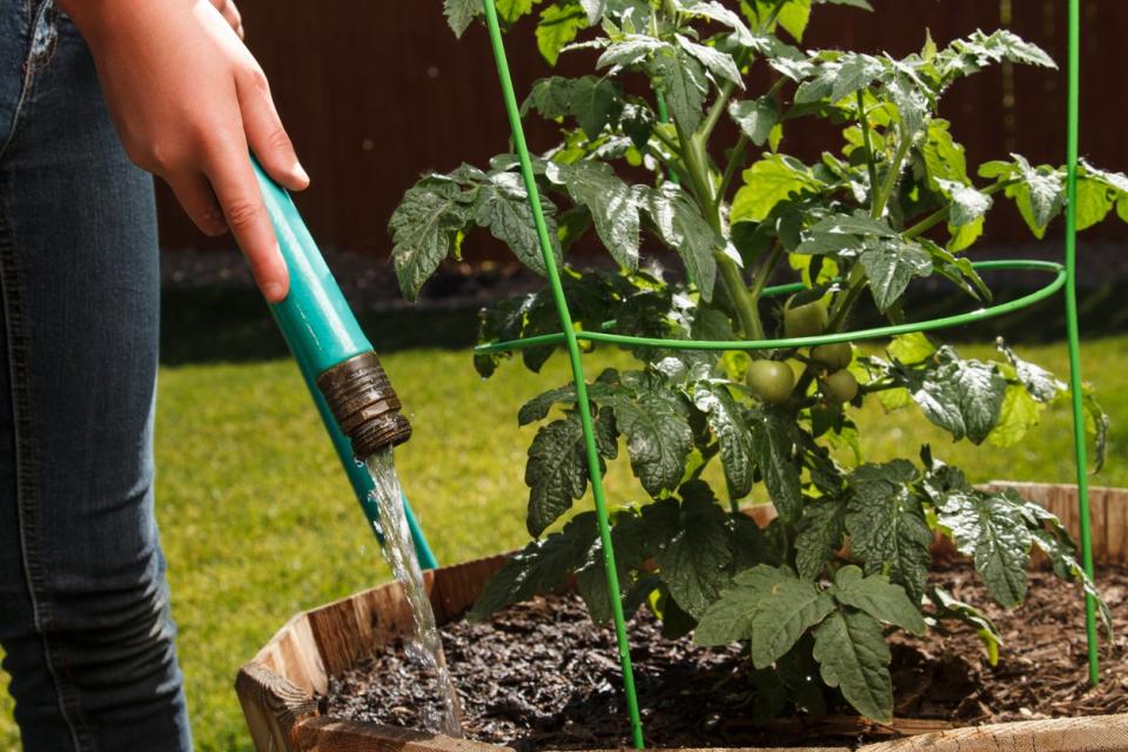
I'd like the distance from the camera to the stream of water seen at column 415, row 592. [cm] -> 105.8 cm
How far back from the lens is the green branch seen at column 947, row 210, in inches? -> 42.2 in
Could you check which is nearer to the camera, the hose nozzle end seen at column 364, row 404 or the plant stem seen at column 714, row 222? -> the hose nozzle end
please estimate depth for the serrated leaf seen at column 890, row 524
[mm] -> 1023 mm
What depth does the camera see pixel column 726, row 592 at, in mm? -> 1006 mm
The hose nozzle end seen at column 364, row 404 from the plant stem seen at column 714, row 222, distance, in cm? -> 27.9 cm
